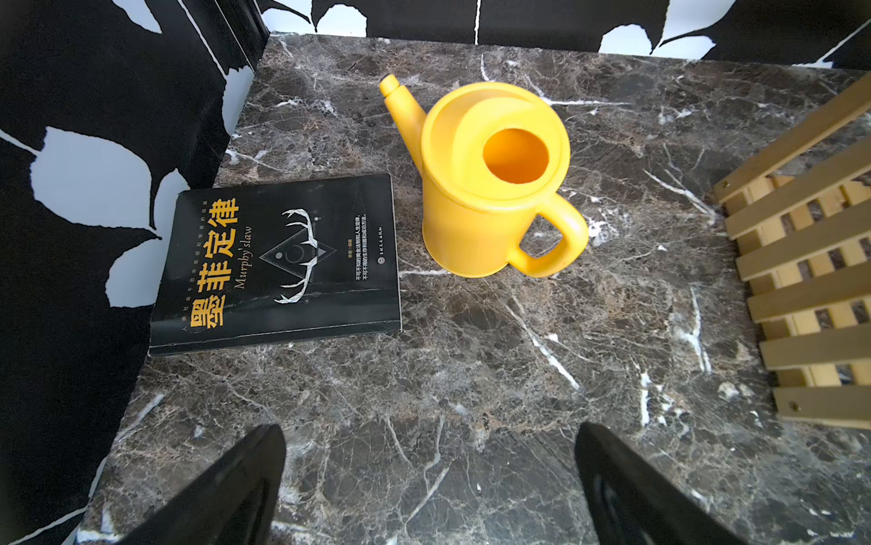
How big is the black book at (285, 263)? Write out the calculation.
True size ≈ 20.7 cm
Endpoints: (163, 273), (396, 254)
Apparent size = √((396 − 163)² + (273 − 254)²) = 234 px
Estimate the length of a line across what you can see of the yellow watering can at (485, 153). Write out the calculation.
True size ≈ 14.2 cm
Endpoints: (466, 85), (519, 269)
Apparent size = √((519 − 466)² + (269 − 85)²) = 191 px
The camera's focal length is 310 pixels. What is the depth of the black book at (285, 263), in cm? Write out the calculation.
Distance = focal length × true size / apparent size = 310 × 20.7 / 234 = 27.4 cm
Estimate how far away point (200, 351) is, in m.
0.254
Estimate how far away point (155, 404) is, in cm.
24.9
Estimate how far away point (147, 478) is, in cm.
23.1
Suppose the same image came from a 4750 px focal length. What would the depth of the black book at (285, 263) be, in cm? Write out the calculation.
Distance = focal length × true size / apparent size = 4750 × 20.7 / 234 = 420.2 cm
